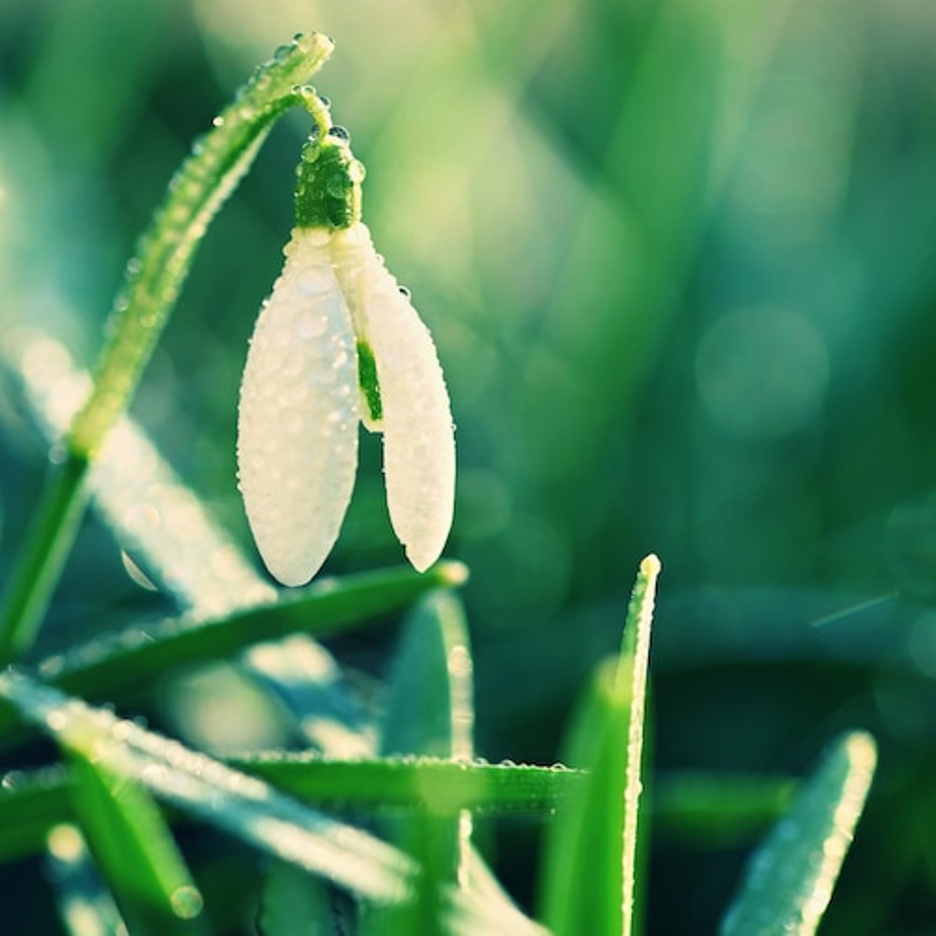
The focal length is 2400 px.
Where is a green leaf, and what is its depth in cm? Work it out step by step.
Position in the image: (241, 630)
Edge pixels: (47, 679), (462, 570)
Apparent size = sqrt((462 - 47)**2 + (679 - 570)**2) = 429 px
True size ~ 2.9 cm
Distance from the camera = focal length * true size / apparent size = 2400 * 2.9 / 429 = 16.2 cm
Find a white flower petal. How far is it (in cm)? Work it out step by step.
Position in the image: (297, 413)
Edge pixels: (290, 581), (309, 230)
Apparent size = sqrt((309 - 290)**2 + (581 - 230)**2) = 352 px
True size ~ 2.1 cm
Distance from the camera = focal length * true size / apparent size = 2400 * 2.1 / 352 = 14.3 cm
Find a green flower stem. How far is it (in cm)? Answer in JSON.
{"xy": [77, 453], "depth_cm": 15.6}
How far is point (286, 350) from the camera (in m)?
0.14
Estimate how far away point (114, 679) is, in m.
0.16
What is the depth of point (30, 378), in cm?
20.1
